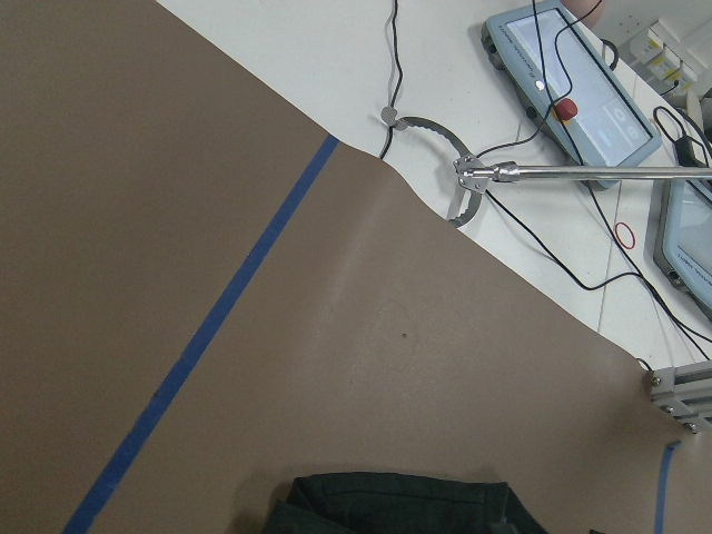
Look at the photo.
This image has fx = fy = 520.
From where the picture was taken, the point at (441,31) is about 71.8 cm away.
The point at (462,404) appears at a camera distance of 38.0 cm.
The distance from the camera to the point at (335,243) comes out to 37.8 cm.
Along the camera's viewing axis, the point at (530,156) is 70.8 cm out.
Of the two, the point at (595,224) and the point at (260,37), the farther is the point at (595,224).
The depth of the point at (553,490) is 39.2 cm.
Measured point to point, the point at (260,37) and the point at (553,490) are 51.6 cm apart.
